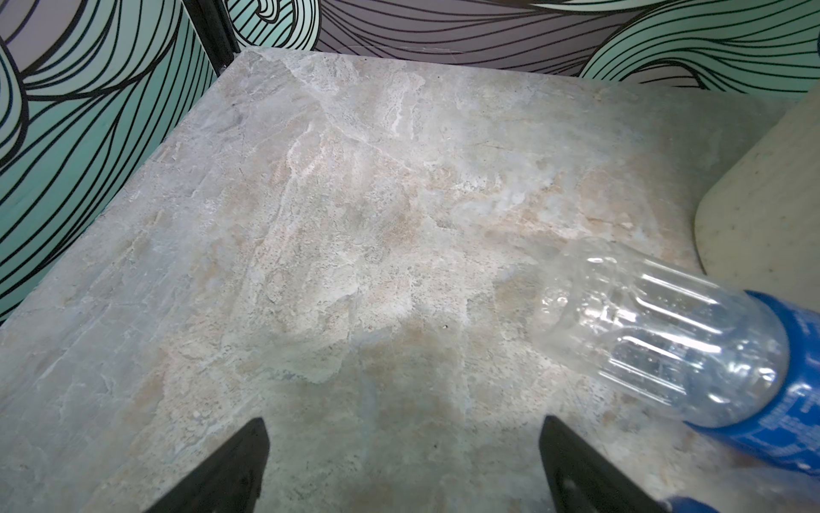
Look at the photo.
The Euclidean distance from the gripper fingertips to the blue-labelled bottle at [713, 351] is 12.6cm.
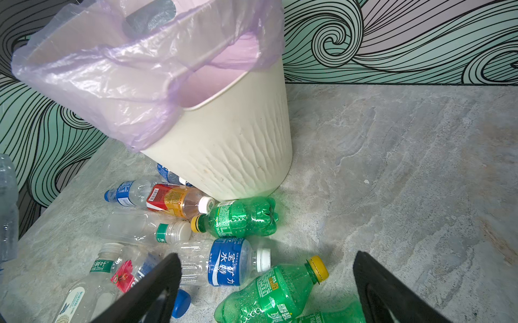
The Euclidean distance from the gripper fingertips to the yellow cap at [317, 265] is 19.1cm.
